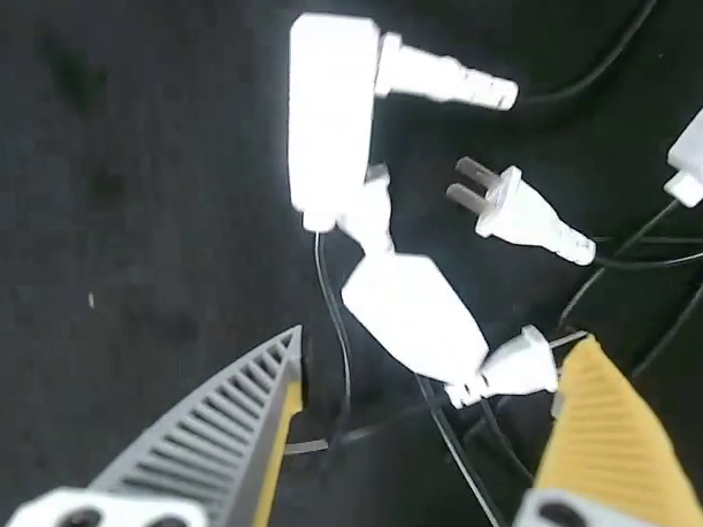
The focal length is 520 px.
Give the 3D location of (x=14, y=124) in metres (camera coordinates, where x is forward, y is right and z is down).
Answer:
(0.170, -0.112, -0.046)

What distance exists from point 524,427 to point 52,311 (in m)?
0.195

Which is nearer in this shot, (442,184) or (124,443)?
(442,184)

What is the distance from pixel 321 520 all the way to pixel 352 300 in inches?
4.72

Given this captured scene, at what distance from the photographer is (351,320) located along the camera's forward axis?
201 mm

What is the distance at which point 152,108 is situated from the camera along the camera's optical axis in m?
0.169

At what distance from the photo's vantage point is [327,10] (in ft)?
0.523

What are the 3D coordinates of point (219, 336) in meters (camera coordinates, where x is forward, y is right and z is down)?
(0.203, -0.052, 0.028)

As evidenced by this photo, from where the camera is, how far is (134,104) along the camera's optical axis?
6.64 inches

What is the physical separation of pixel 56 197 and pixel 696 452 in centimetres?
27.7

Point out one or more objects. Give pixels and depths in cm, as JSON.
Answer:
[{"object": "white socket block", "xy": [413, 313], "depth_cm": 17.9}, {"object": "white plug", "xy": [510, 365], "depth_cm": 19.3}, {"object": "loose two-prong plug", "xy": [514, 209], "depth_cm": 16.6}]

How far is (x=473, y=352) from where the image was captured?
190mm

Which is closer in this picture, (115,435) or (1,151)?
(1,151)

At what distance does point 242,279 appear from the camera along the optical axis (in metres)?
0.193

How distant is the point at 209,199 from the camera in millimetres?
181

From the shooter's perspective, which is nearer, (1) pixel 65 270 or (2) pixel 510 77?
(2) pixel 510 77

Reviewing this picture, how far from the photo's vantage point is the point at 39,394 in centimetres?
21.2

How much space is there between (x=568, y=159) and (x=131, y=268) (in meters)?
0.159
